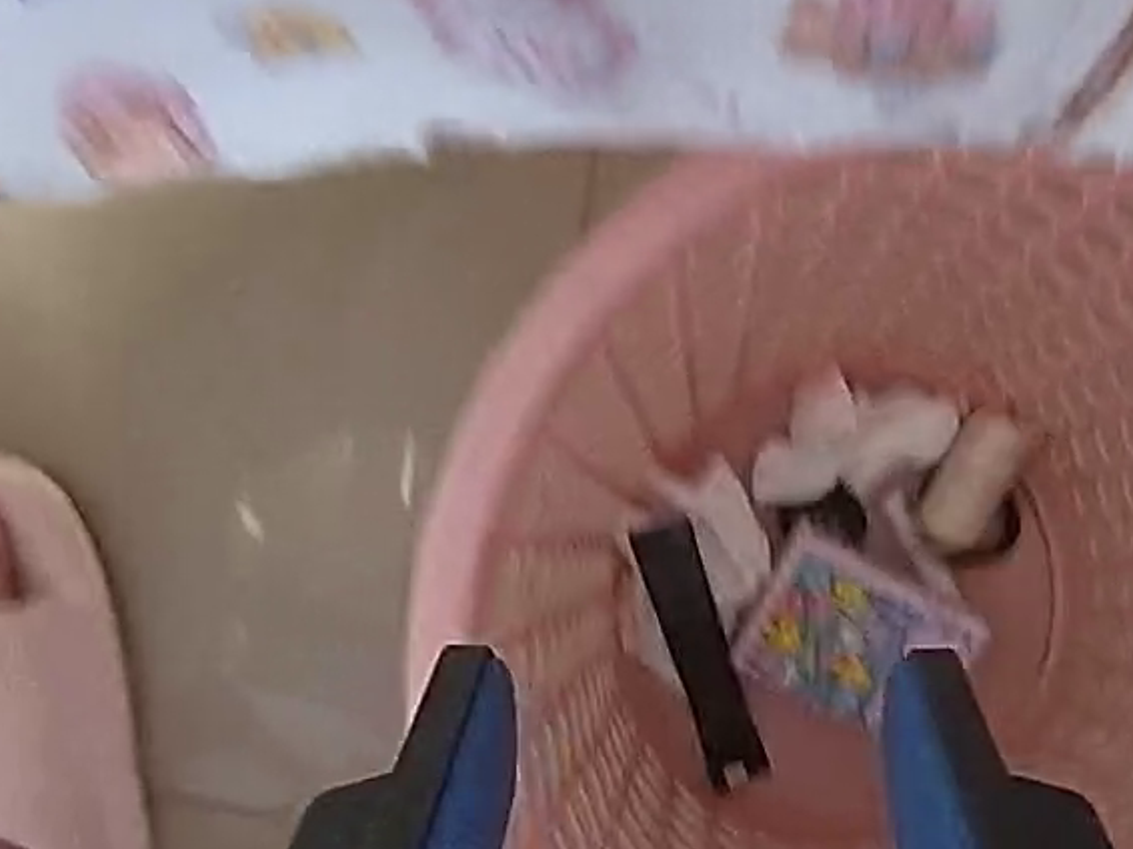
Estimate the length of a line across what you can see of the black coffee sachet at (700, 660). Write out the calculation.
Actual span ≈ 9.5 cm
Endpoints: (658, 525), (739, 783)
Span in the image = √((739 − 658)² + (783 − 525)²) = 270 px
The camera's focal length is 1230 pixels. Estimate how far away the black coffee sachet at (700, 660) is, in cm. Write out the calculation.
Distance = focal length × actual span / span in the image = 1230 × 9.5 / 270 = 43.3 cm
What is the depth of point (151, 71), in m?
0.14
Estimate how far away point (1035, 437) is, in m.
0.42
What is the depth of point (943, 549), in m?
0.43
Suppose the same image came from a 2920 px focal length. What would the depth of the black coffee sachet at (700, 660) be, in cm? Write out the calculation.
Distance = focal length × actual span / span in the image = 2920 × 9.5 / 270 = 102.7 cm
